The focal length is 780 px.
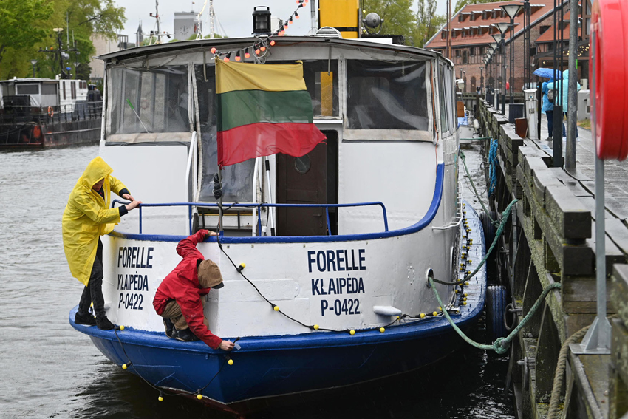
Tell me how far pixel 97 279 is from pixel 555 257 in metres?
4.24

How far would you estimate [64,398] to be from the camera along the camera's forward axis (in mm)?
9266

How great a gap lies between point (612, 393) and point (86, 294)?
18.6 feet

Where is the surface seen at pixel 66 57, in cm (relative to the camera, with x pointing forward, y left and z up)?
(5956, 1880, 1158)

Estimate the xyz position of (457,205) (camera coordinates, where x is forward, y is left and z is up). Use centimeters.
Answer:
(1053, -193, 6)

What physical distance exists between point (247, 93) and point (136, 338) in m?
2.47

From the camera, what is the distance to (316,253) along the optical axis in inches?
276

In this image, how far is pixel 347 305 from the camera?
7.16 m

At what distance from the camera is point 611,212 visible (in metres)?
6.87

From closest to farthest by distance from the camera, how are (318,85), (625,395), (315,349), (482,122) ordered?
1. (625,395)
2. (315,349)
3. (318,85)
4. (482,122)

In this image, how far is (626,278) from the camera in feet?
10.3

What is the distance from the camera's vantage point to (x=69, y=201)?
7.39m

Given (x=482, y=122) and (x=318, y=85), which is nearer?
(x=318, y=85)

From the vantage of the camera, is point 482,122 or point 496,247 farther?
point 482,122

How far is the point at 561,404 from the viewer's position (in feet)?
18.4

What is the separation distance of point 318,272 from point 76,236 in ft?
7.75

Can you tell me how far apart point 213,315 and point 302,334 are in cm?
83

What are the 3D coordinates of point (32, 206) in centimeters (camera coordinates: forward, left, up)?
(2378, 856, 9)

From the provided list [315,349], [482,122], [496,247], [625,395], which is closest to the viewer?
[625,395]

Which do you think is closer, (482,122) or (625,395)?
(625,395)

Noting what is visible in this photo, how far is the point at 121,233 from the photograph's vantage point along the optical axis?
7770 millimetres

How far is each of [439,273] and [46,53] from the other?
6895cm

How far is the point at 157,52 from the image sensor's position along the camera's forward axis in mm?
8273
